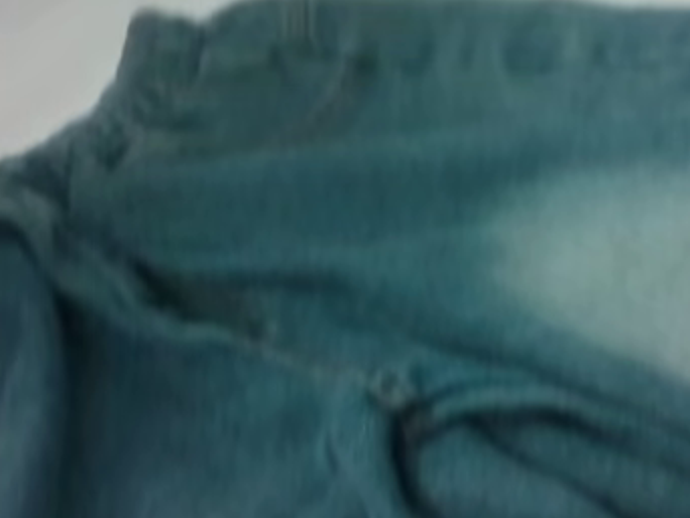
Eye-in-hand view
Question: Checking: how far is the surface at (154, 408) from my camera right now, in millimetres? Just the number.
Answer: 438

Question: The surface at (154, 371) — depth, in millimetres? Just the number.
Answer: 449

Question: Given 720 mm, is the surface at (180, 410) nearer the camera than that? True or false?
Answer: true

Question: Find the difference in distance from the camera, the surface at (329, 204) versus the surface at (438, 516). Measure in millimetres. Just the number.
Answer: 120

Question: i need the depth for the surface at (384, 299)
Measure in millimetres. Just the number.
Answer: 424

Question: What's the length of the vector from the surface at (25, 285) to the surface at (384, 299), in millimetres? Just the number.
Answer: 151

